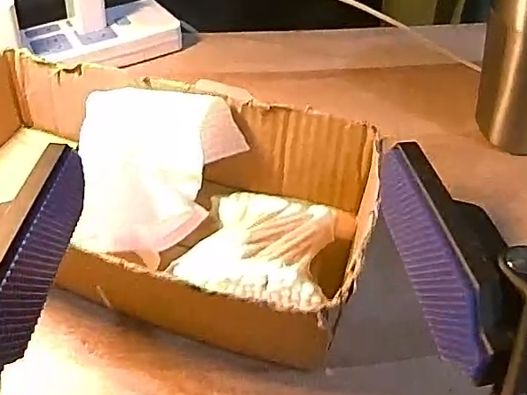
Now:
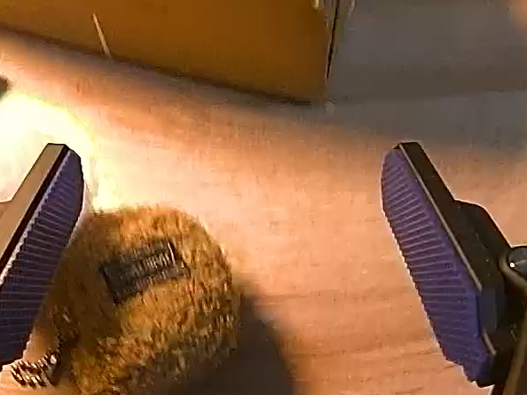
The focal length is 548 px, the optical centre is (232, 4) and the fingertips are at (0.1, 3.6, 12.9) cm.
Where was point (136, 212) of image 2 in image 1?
out of view
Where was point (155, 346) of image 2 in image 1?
out of view
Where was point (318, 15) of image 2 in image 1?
[321, 329]
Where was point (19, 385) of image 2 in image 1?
out of view
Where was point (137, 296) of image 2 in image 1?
out of view
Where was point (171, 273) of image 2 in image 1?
out of view
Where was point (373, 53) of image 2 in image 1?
[373, 307]
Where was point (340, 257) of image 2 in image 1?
out of view
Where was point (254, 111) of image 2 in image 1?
[255, 377]
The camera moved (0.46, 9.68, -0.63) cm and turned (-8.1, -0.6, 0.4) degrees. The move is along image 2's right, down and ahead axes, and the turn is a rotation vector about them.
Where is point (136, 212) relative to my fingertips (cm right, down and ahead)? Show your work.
Match in image 1: out of view, so can't triangulate
Estimated depth ≈ 17.0 cm
Right of the camera ≈ -3.2 cm
Down from the camera ≈ 6.9 cm
Offset = (right, down, depth) − fingertips = (-3.2, 6.9, 17.0) − (0.1, 3.6, 12.9) = (-3.3, 3.3, 4.1) cm
Between the fingers? no
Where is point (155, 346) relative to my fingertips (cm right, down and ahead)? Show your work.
Match in image 1: out of view, so can't triangulate
Estimated depth ≈ 12.7 cm
Right of the camera ≈ -2.1 cm
Down from the camera ≈ 9.3 cm
Offset = (right, down, depth) − fingertips = (-2.1, 9.3, 12.7) − (0.1, 3.6, 12.9) = (-2.2, 5.7, -0.2) cm
Between the fingers? no
